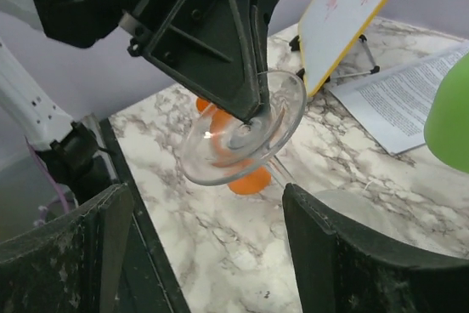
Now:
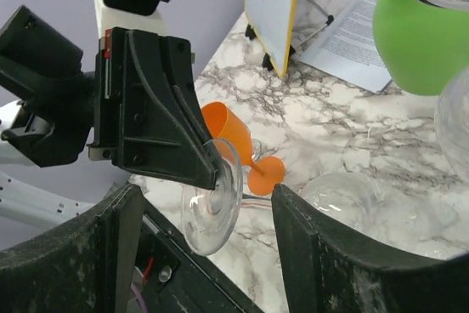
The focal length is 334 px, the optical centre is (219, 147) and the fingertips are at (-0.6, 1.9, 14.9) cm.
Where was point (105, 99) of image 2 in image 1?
out of view
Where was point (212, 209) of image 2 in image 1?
[231, 143]
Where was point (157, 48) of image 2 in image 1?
out of view
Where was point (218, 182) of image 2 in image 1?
[255, 119]
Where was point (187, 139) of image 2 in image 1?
[245, 56]
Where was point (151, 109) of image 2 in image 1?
[215, 13]
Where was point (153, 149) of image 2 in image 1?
[194, 55]
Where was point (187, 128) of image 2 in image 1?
[250, 46]
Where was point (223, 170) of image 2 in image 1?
[269, 109]
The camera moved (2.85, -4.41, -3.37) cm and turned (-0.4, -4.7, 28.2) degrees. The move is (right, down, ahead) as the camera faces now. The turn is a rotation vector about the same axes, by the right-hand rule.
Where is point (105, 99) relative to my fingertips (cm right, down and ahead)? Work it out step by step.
In image 1: out of view, so can't triangulate
Estimated depth ~ 23.3 cm
Right of the camera = (x - centre x) * depth / focal length = (105 - 219) * 23.3 / 334 = -8.0 cm
Down from the camera = (y - centre y) * depth / focal length = (99 - 147) * 23.3 / 334 = -3.3 cm
Offset = (right, down, depth) - fingertips = (-8.0, -3.3, 23.3) - (-0.6, 1.9, 14.9) = (-7.4, -5.2, 8.4) cm
Between the fingers? no
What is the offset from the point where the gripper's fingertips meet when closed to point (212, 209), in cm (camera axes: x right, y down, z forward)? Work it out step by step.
In image 1: (231, 143)
Lens distortion: small
Corrected for the turn = (231, 143) rotated by (0.4, 4.7, -28.2) degrees = (254, 129)
Parallax in y = 129 - 209 = -80 px
Pixels from centre = 129 - 147 = -18 px
Depth = (focal length * move down - pixels from centre * move ahead) / parallax = (334 * (-4.41) - (-18) * (-3.37)) / (-80) = (-1472.94 - 60.66) / (-80) = -1533.6 / (-80) = 19.2 cm
Right of the camera = (x - centre x) * depth / focal length = (212 - 219) * 19.2 / 334 = -0.4 cm
Down from the camera = (y - centre y) * depth / focal length = (209 - 147) * 19.2 / 334 = 3.6 cm
Offset = (right, down, depth) - fingertips = (-0.4, 3.6, 19.2) - (-0.6, 1.9, 14.9) = (0.2, 1.7, 4.3) cm
Between the fingers? no
